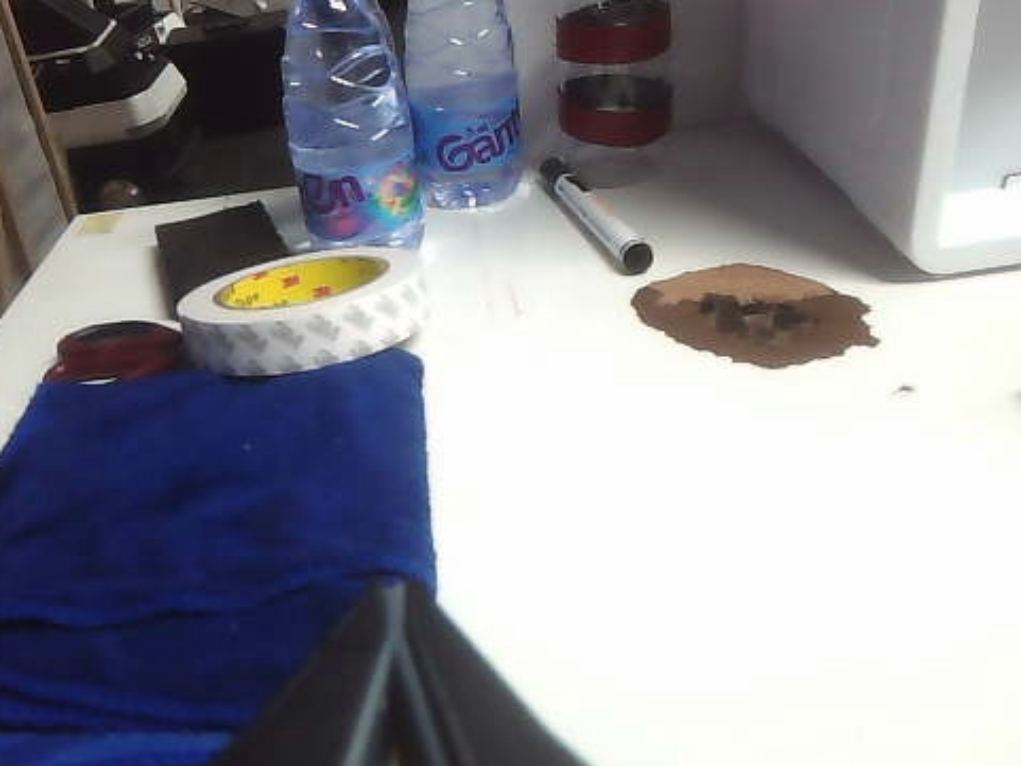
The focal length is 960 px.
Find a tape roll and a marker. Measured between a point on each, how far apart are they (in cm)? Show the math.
Tape roll: pixel (293, 315), depth ~ 40.7 cm
Marker: pixel (633, 253), depth ~ 48.3 cm
Offset in the image plane ~ 16.6 cm
Depth offset = 48.3 - 40.7 = 7.6 cm
Total distance = sqrt(offset in the image plane**2 + depth offset**2) = sqrt(16.6**2 + 7.6**2) = 18.3 cm
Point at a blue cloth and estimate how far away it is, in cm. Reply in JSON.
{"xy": [62, 622], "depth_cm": 30.8}
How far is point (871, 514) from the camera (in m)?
0.321
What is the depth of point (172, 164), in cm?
295.0
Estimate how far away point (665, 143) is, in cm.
61.9
